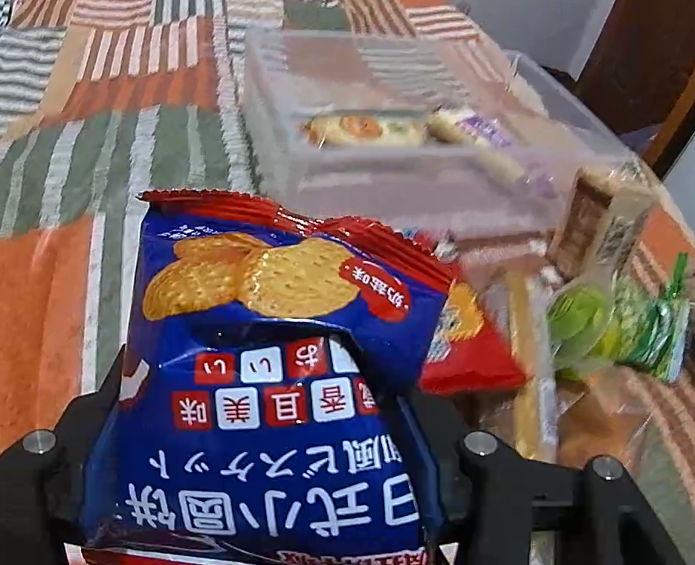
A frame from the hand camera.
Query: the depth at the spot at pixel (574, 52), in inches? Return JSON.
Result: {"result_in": 79.6}
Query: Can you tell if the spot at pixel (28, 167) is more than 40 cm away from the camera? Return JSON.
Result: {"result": false}
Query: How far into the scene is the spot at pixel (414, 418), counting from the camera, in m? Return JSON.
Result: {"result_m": 0.088}
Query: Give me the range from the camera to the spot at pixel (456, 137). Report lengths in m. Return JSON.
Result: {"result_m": 0.339}
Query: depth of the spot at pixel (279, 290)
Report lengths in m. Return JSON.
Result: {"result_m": 0.086}
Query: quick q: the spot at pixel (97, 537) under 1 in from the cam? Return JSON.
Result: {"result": false}
